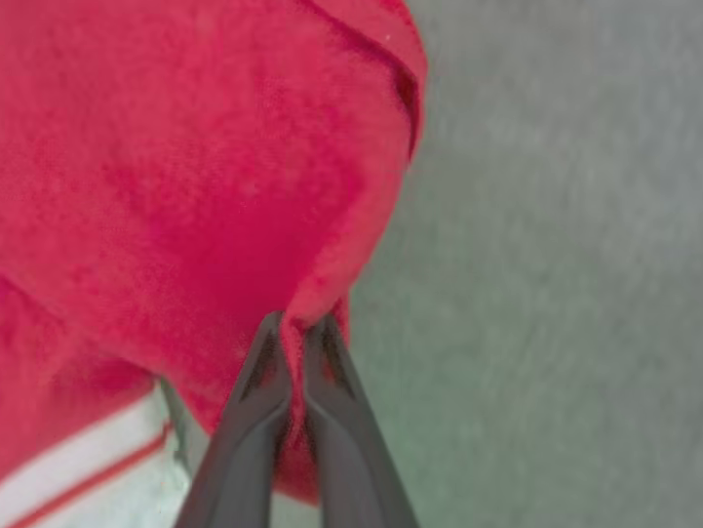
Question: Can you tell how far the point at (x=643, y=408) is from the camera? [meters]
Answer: Roughly 0.177m.

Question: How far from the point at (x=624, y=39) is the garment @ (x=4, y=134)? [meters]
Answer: Roughly 0.209m.

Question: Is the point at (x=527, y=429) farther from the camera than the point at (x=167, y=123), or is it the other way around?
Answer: The point at (x=527, y=429).

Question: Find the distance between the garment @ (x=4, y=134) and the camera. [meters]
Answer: Roughly 0.138m.

